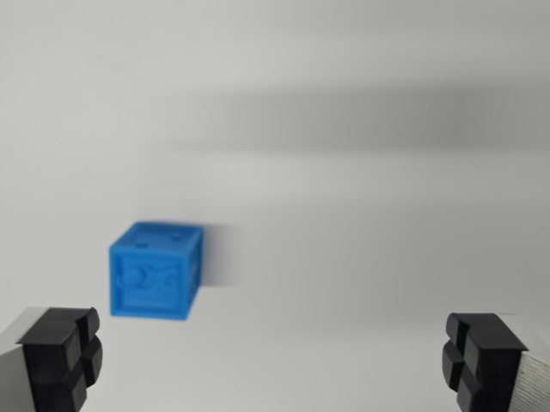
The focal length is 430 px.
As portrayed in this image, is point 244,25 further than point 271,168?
No

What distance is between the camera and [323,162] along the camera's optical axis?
0.330 m

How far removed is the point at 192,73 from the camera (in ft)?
1.024

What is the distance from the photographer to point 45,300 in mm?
365

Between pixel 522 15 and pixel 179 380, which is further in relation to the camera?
pixel 179 380

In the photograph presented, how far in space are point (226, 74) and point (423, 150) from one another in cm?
15.5

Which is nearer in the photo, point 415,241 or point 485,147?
point 485,147

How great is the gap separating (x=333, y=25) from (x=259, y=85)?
0.065 meters

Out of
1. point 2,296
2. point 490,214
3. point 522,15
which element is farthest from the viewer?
point 2,296

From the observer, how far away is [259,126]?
322 millimetres

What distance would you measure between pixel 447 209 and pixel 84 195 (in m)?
0.281

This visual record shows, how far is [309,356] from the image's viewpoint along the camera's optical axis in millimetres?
378

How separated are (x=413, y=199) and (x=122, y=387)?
299 mm

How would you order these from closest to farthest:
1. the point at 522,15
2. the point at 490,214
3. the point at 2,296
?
the point at 522,15
the point at 490,214
the point at 2,296

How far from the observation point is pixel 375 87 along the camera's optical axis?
314 millimetres

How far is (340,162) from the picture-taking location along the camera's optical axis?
32.9 centimetres

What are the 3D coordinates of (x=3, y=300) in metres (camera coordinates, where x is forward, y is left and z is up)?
(0.365, 0.232, -0.078)

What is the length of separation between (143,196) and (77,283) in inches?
3.76

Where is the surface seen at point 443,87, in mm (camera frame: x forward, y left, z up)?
(313, -115, 86)

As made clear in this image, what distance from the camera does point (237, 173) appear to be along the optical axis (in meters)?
0.333

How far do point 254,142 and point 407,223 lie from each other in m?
0.135

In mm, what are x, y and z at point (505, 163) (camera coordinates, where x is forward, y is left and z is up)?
(328, -168, 33)

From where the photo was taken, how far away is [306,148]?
0.327 meters
